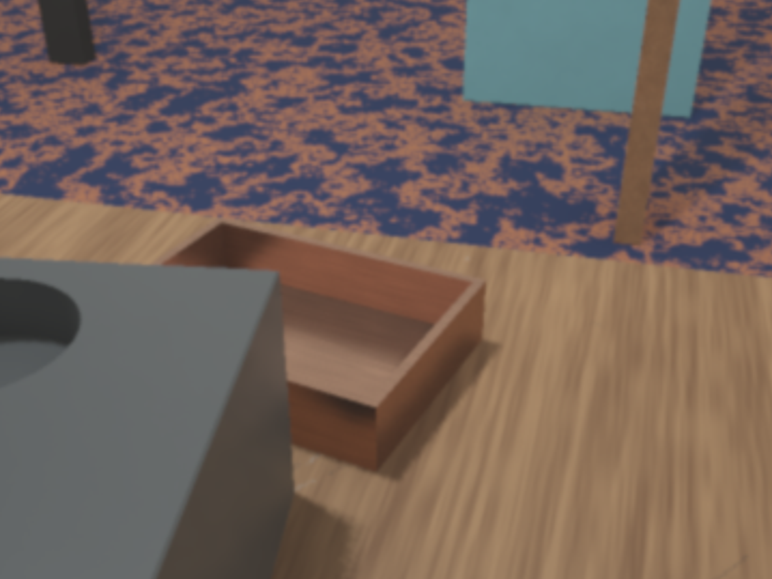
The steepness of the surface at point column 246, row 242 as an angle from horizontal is 90 deg.
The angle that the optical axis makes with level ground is 30 deg.
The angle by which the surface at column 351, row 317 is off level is 0 deg.
